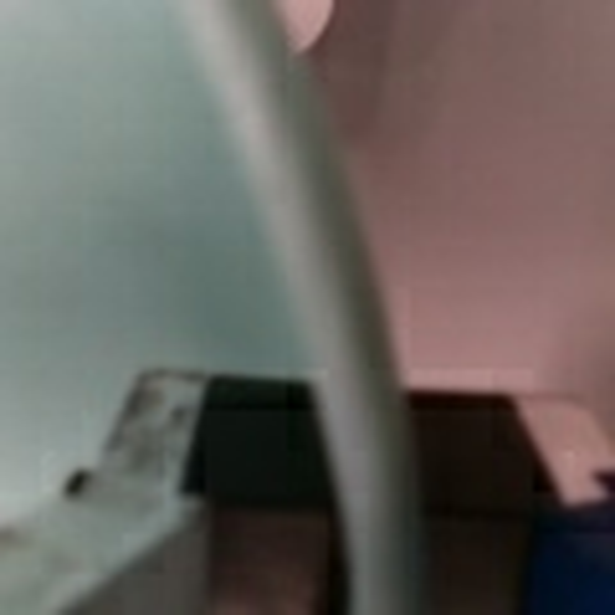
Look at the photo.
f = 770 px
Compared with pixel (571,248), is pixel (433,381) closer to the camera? nope
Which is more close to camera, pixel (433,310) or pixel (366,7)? pixel (366,7)
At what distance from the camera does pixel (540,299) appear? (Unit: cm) approx. 24.9 cm
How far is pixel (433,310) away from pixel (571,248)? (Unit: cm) approx. 4.9 cm
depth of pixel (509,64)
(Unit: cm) approx. 22.0 cm
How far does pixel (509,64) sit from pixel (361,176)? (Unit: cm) approx. 5.6 cm
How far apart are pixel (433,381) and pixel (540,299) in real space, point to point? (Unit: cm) approx. 5.0 cm
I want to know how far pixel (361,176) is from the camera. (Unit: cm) approx. 24.9 cm
